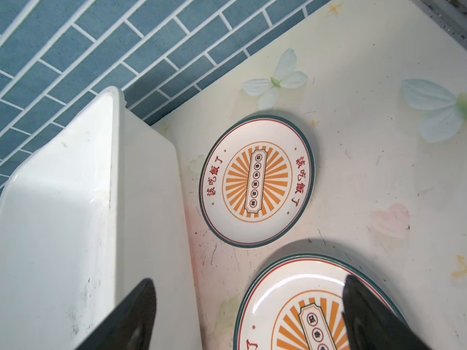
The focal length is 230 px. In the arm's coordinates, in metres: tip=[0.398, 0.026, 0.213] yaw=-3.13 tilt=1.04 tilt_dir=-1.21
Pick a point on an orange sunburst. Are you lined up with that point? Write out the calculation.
Orange sunburst: at (277, 167)
Where the gripper would land if it went straight down: (339, 284)
Error right in the image ≈ -0.056 m
Error up in the image ≈ 0.137 m
Image right, in the arm's axes = (cos(yaw), sin(yaw)) = (cos(-3.13), sin(-3.13)) = (-1.000, -0.012)
Image up, in the arm's axes = (-sin(yaw), cos(yaw)) = (0.012, -1.000)
Move = error right * image right + error up * image up = -0.056 * (-1.000, -0.012) + 0.137 * (0.012, -1.000) = (0.058, -0.136) m
New position = tip + move = (0.398, 0.026) + (0.058, -0.136) = (0.456, -0.110) m
Length of the move = sqrt(0.058^2 + (-0.136)^2) = 0.148 m
Lined up (within 0.02 m)? 0.148 >= 0.02, so no
